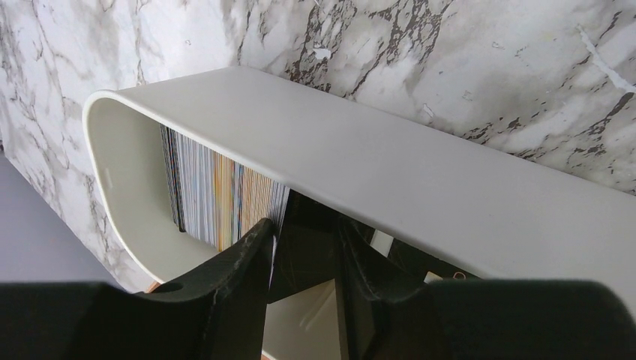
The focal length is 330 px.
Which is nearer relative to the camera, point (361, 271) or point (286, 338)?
point (361, 271)

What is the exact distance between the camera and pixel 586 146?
121mm

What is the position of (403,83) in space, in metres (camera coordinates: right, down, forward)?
(0.037, -0.045, 0.144)

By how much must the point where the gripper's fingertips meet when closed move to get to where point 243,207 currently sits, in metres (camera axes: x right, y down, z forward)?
(-0.029, -0.008, 0.004)

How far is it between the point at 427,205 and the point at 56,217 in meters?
0.608

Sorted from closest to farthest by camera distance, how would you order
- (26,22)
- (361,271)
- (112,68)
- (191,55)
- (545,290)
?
1. (545,290)
2. (361,271)
3. (191,55)
4. (112,68)
5. (26,22)

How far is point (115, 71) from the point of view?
24.5 centimetres

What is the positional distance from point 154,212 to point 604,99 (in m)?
0.207

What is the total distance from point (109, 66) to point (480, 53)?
25.9 cm

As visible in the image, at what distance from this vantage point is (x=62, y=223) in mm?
505

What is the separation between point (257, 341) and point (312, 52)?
129 millimetres

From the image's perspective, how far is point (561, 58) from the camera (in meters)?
0.113

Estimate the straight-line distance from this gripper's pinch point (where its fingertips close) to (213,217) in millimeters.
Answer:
52

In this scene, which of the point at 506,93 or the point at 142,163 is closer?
the point at 506,93

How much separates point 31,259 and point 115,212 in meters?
0.447

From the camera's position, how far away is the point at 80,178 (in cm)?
36.6

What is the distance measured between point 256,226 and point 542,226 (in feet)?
0.319

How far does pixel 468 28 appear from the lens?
0.123 m

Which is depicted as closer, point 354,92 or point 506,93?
point 506,93

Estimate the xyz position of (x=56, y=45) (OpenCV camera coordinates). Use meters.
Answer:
(-0.223, -0.117, 0.271)

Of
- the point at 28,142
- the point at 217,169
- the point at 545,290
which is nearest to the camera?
the point at 545,290

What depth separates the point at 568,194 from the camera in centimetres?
11.2

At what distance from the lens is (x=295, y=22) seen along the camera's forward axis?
156 millimetres

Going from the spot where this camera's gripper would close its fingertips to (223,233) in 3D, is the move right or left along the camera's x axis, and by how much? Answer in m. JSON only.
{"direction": "left", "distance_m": 0.044}

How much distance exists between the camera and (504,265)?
0.256 feet

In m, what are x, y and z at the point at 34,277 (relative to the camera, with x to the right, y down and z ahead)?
(-0.407, 0.134, 0.457)

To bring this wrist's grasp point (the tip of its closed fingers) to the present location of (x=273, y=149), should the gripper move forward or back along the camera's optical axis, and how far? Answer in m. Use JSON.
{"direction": "back", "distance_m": 0.044}
